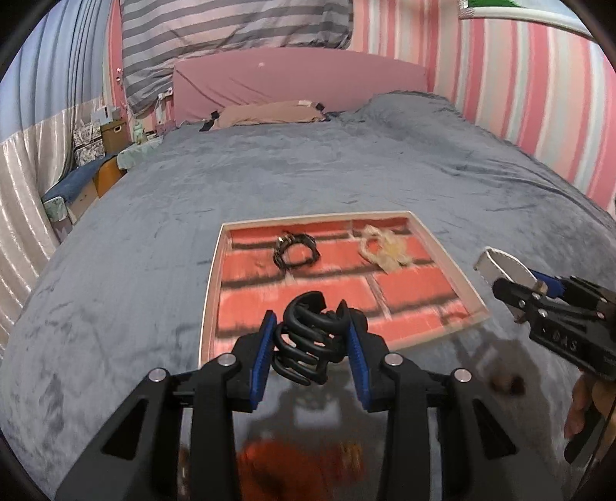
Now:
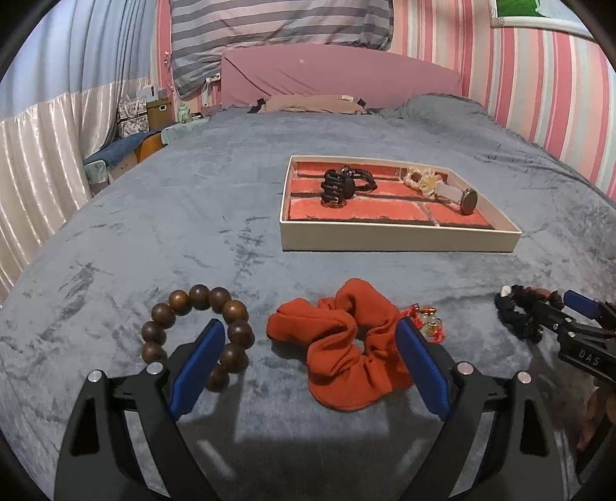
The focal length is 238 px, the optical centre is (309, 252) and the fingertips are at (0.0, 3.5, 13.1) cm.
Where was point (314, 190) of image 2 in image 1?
[247, 274]
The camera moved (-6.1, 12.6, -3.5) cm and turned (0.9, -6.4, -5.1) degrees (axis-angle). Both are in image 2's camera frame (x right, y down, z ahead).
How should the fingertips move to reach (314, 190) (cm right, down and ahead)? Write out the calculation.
Same point in image 1: (247, 274)
Lens distortion: small
Corrected for the turn = (247, 274) rotated by (-0.9, 6.4, 5.1) degrees = (273, 273)
Disparity in y = 273 - 190 = 83 px
Pixels from centre = 273 - 252 = 21 px
Depth = (focal length * move down - pixels from centre * move ahead) / disparity = (238 * 12.6 - 21 * (-3.5)) / 83 = (2998.8 - (-73.5)) / 83 = 3072.3 / 83 = 37.0 cm
Right of the camera ~ 0.9 cm
Down from the camera ~ -9.9 cm
From the fingertips = (right, down, depth) - fingertips = (0.9, -9.9, 37.0) - (0.0, 3.5, 13.1) = (0.9, -13.4, 23.9) cm
Between the fingers? no
